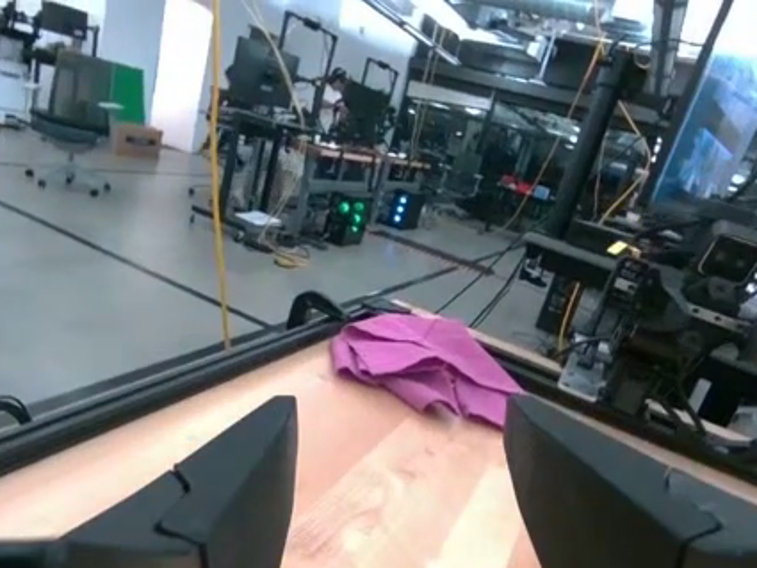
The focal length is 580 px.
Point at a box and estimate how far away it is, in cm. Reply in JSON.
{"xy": [138, 139], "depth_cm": 495.9}
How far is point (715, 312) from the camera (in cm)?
53.9
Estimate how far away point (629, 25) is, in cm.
419.1
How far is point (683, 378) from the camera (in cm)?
70.3
